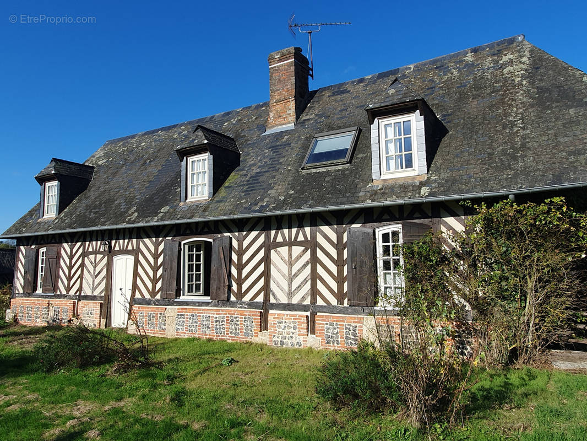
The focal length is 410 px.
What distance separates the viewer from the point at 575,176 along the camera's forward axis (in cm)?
633

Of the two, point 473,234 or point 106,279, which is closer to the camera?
point 473,234

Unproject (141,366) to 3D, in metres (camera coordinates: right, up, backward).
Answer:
(-2.62, -2.51, -7.15)

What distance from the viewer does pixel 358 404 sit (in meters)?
4.77

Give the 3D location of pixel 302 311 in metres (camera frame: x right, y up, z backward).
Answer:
(0.18, -1.87, -8.59)

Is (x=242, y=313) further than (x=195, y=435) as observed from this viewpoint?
Yes

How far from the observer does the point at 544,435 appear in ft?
12.8

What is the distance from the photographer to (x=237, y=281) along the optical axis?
31.3ft

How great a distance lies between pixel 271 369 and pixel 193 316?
358 centimetres

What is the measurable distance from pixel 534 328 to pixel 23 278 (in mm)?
15060

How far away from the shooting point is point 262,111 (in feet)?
42.9

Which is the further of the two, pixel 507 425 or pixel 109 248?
pixel 109 248

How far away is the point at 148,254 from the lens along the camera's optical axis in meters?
11.1

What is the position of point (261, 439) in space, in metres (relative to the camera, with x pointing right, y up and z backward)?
(-0.33, -2.30, -4.36)

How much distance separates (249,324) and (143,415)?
164 inches

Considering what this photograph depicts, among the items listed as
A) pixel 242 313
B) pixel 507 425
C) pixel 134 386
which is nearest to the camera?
pixel 507 425

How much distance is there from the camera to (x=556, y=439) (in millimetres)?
3805

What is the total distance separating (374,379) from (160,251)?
25.3 ft

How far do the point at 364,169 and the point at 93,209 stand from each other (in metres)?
8.94

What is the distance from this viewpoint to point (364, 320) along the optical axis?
779 cm

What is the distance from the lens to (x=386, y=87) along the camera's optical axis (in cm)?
1096

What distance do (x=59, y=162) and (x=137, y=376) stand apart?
10.5 meters

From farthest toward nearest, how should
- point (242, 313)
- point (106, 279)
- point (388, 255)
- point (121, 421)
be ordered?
point (106, 279), point (242, 313), point (388, 255), point (121, 421)
